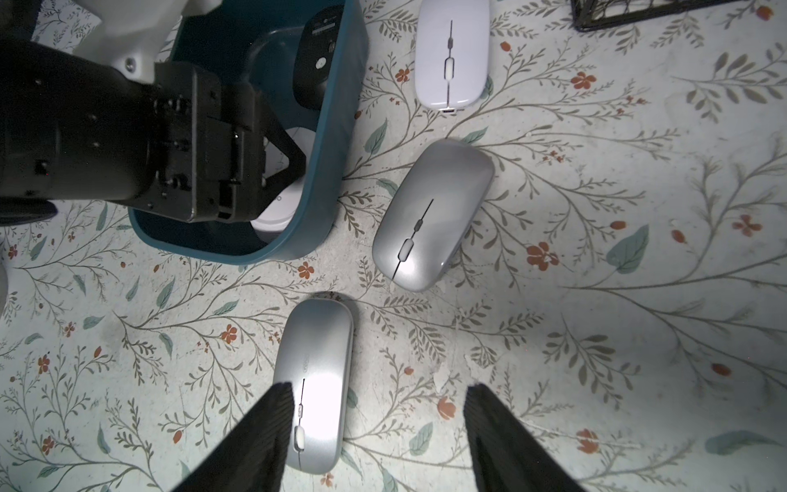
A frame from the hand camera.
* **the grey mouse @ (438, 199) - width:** 5.6 cm.
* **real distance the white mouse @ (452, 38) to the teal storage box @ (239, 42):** 22.3 cm.
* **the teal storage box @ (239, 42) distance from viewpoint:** 28.8 cm.
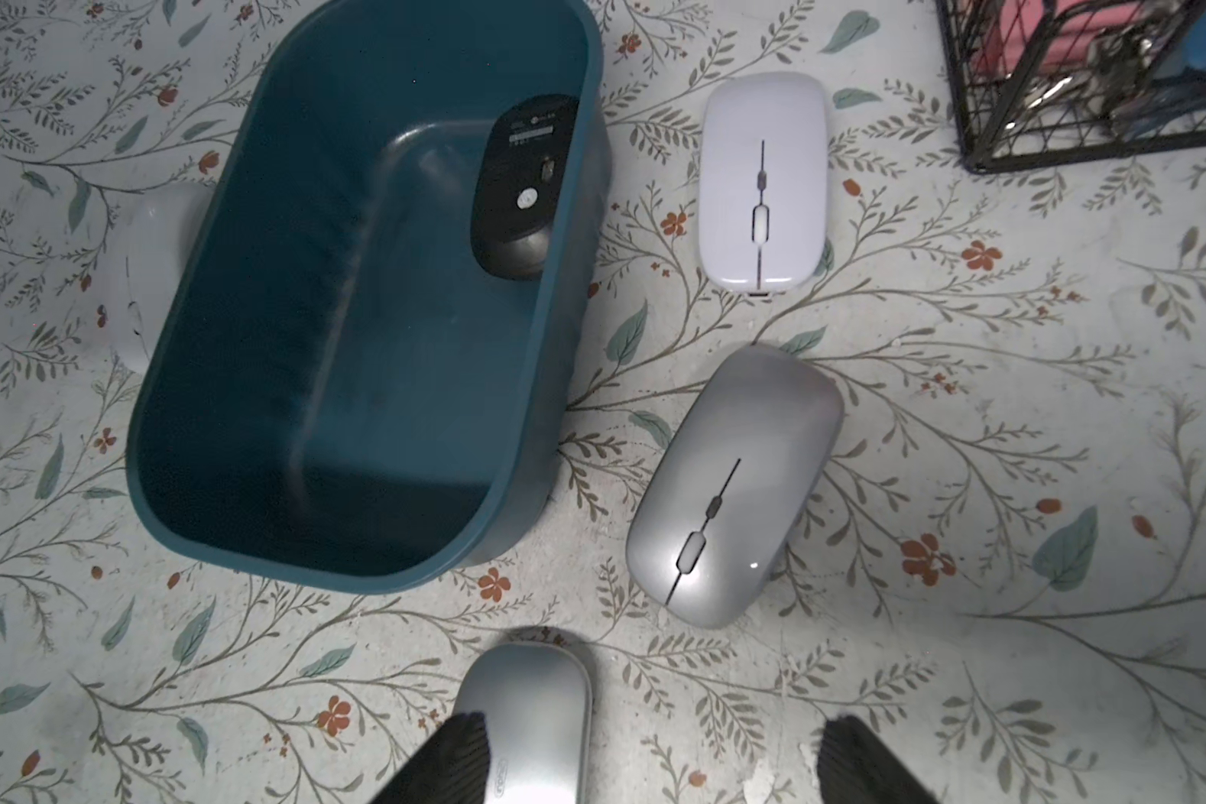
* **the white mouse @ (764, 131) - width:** 5.6 cm.
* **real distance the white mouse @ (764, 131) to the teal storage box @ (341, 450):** 24.6 cm.
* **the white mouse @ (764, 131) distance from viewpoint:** 23.2 cm.
